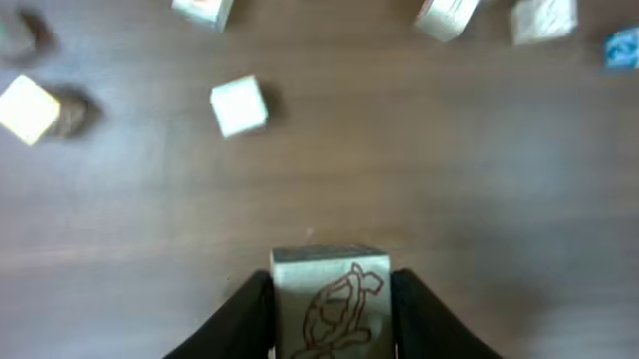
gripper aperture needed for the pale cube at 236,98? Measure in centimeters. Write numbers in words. Three centimetres
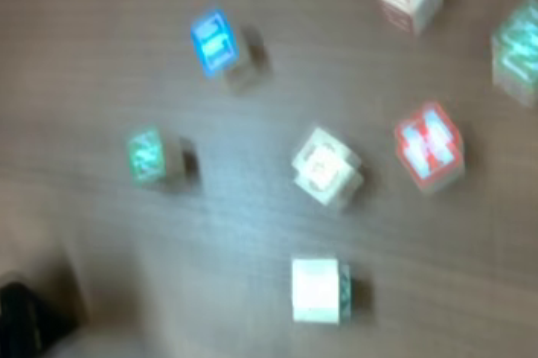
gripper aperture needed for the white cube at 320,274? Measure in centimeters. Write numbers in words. Four centimetres
